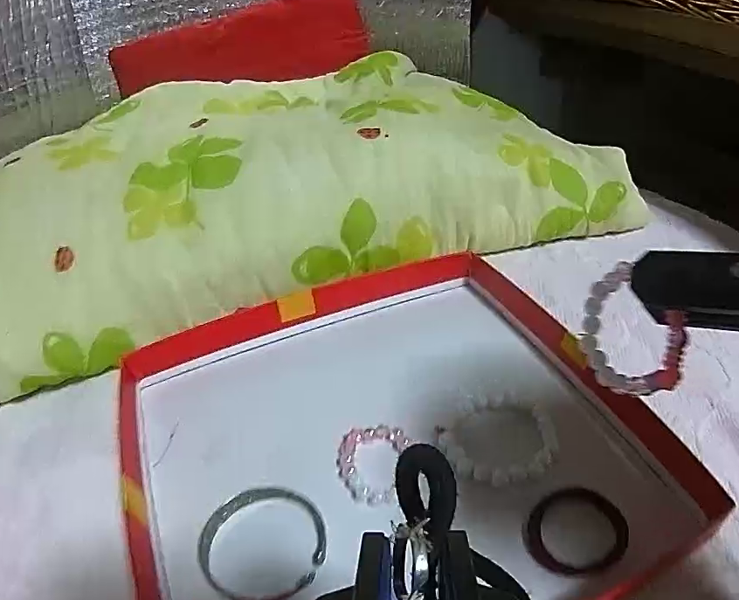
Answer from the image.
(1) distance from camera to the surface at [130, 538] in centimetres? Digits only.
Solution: 21.1
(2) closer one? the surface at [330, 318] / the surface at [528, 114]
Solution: surface at [330, 318]
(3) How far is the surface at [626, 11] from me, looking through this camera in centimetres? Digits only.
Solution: 57.9
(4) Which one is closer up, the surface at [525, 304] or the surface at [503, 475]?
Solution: surface at [503, 475]
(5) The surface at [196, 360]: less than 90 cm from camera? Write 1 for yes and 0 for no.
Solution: 1
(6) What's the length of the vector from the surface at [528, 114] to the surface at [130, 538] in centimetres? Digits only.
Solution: 105.1
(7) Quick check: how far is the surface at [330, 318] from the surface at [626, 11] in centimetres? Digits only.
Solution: 57.8
